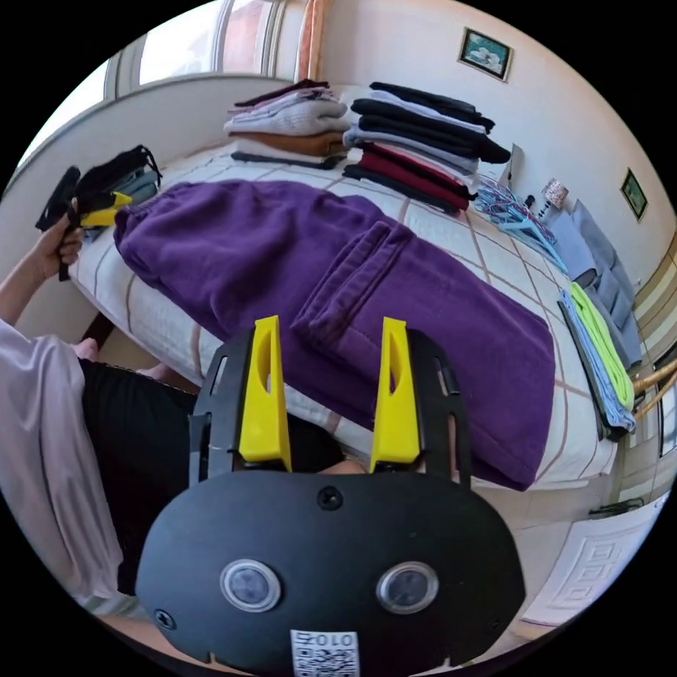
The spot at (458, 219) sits 43.9 cm from the camera.
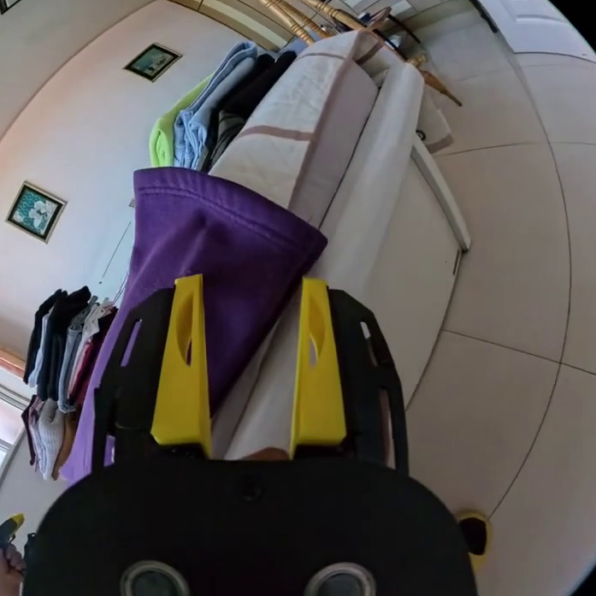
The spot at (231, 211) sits 16.9 cm from the camera.
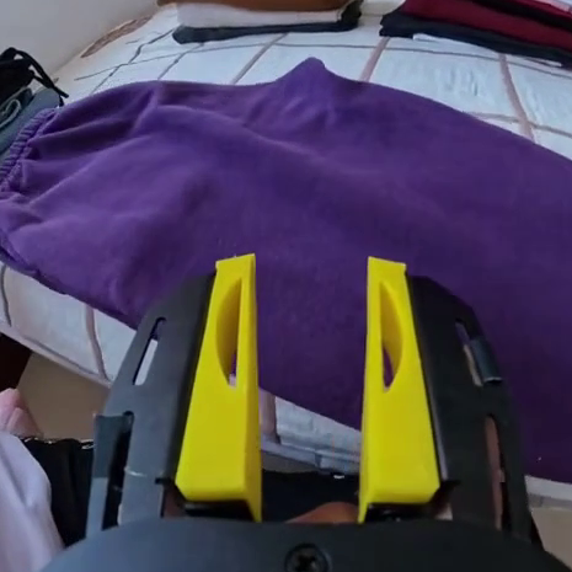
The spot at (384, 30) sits 45.7 cm from the camera.
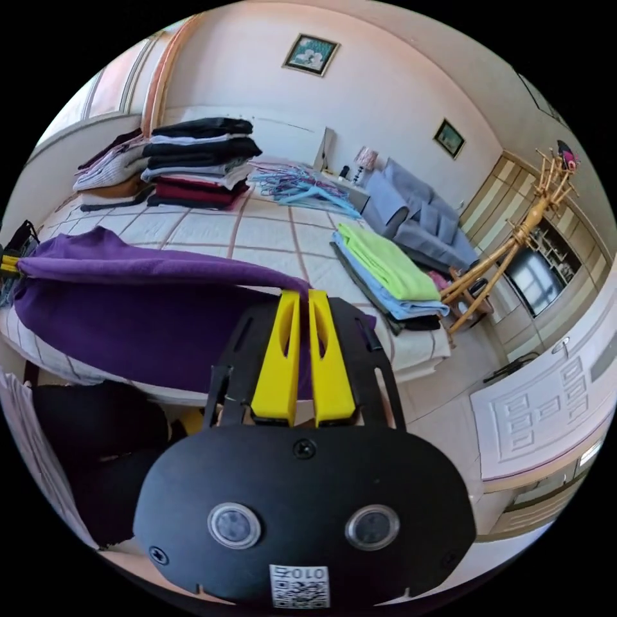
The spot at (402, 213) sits 136.7 cm from the camera.
